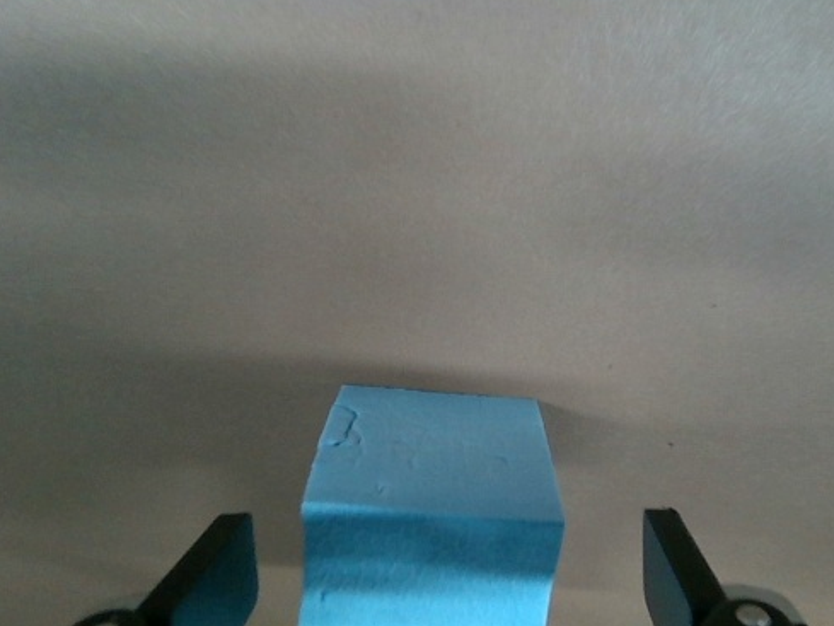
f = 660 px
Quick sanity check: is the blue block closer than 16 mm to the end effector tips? no
